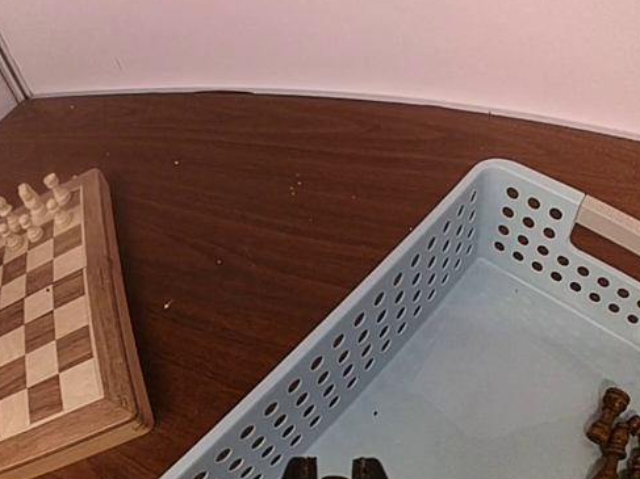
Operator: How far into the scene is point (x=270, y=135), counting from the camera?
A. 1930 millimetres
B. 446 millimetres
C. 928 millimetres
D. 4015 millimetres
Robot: B.
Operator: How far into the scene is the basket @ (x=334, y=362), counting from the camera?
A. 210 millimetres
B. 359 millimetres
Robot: A.
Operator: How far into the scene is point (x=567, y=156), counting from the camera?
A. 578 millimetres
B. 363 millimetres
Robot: B.
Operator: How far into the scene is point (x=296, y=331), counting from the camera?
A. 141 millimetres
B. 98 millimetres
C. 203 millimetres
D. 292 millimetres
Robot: D.
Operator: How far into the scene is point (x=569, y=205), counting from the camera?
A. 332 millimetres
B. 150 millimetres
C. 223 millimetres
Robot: C.
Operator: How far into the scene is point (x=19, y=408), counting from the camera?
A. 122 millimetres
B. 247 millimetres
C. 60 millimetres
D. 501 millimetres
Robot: B.
